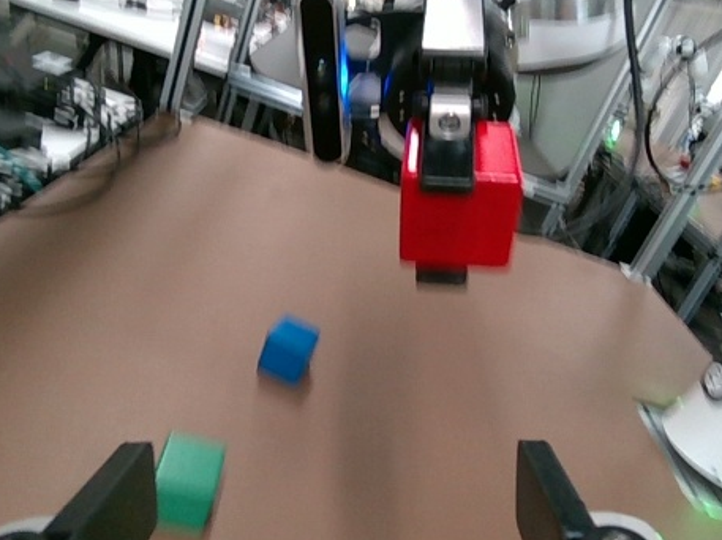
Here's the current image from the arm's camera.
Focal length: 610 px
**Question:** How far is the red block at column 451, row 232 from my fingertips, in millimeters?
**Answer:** It's 176 mm.

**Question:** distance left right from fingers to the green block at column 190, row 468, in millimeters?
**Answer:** About 139 mm left, I think.

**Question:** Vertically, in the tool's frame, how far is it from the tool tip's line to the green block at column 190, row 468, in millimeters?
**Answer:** Approximately 162 mm down.

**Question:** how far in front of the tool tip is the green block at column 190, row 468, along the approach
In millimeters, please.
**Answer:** 311 mm forward.

